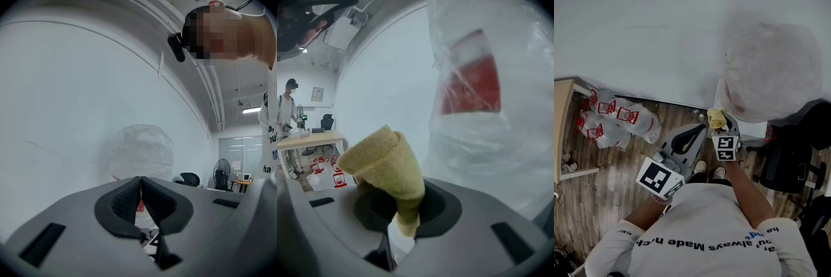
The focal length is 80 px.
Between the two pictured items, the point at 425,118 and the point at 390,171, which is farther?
the point at 425,118

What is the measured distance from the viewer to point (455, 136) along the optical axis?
27.1cm

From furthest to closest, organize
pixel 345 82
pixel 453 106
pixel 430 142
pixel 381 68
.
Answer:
pixel 345 82, pixel 381 68, pixel 430 142, pixel 453 106

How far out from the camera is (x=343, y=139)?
0.945 metres

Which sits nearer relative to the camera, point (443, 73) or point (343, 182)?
point (443, 73)

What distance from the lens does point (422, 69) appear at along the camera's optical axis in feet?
1.018

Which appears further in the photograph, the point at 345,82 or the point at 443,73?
the point at 345,82

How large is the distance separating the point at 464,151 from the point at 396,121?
0.341 metres

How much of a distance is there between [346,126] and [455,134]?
4.630 feet

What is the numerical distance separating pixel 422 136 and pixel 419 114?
0.095 meters

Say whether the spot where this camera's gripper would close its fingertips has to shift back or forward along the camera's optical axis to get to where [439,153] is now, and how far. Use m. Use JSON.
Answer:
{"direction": "forward", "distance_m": 0.203}

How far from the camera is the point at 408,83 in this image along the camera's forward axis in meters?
0.358

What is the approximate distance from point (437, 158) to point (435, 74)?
0.344m

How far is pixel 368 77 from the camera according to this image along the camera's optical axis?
572 millimetres

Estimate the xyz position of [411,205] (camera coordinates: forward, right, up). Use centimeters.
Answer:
(7.3, -0.3, -7.1)

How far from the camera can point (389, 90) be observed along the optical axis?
43.2 centimetres

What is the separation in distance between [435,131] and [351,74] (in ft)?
5.110

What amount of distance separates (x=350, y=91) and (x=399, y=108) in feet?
3.603

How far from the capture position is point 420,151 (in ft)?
1.158

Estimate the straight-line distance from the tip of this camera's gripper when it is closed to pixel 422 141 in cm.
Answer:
24.5

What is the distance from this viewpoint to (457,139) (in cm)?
26.7

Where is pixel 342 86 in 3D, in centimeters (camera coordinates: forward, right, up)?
(125.2, -163.1, 118.1)

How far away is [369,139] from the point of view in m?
0.060

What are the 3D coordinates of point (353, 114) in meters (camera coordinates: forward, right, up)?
(0.785, -0.714, 0.280)

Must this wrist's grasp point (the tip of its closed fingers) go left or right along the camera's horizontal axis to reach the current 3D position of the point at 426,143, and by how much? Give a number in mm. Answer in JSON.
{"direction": "right", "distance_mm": 59}

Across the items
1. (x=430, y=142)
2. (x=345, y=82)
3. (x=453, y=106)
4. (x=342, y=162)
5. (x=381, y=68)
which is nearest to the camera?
(x=342, y=162)

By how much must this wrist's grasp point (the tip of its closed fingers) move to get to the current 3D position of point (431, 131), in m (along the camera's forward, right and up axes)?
(0.212, 0.076, 0.080)
